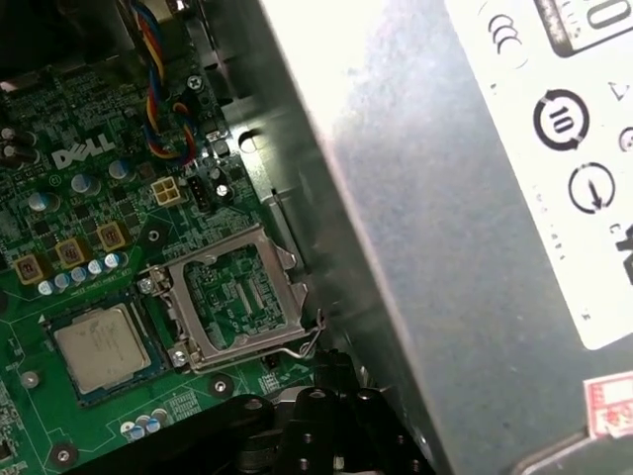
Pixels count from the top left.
estimated depth of the spot at pixel <208, 285> - 0.179 m.
excess range of the spot at pixel <27, 161> relative to the grey power supply wall at pixel <445, 197> - 0.127 m.
the spot at pixel <253, 238> depth from viewpoint - 0.178 m.
the spot at pixel <250, 50> / the grey power supply wall at pixel <445, 197> distance - 0.043 m.
foreground pick, the spot at pixel <250, 50> vs the spot at pixel <254, 353> - The spot at pixel <250, 50>.
measured depth of the spot at pixel <85, 234> - 0.173 m.
distance the spot at pixel <253, 238> to the spot at pixel <27, 161> - 0.103 m.
